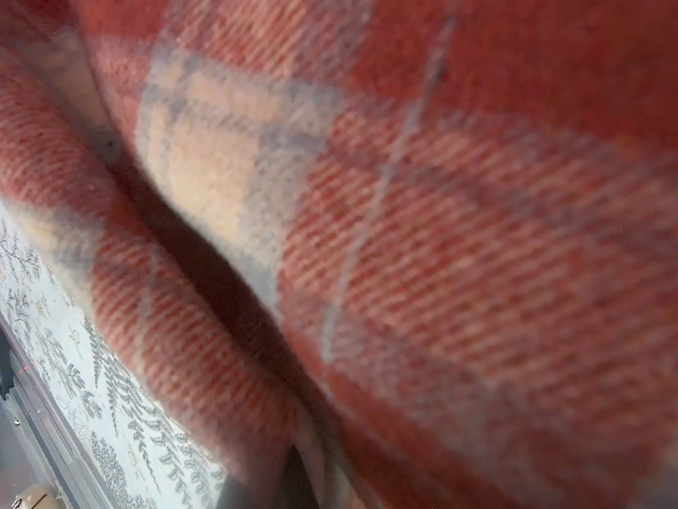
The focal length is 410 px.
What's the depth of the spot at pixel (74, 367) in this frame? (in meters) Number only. 0.236
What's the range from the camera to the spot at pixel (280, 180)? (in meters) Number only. 0.061
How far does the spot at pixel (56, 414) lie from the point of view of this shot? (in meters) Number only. 0.286
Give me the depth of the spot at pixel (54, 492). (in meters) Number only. 0.314
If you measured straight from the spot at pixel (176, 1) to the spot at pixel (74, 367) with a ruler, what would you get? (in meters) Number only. 0.246
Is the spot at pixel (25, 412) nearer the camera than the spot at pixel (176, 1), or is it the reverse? spot at pixel (176, 1)
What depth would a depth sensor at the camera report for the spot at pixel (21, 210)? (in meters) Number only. 0.084
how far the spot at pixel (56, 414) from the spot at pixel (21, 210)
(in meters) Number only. 0.276
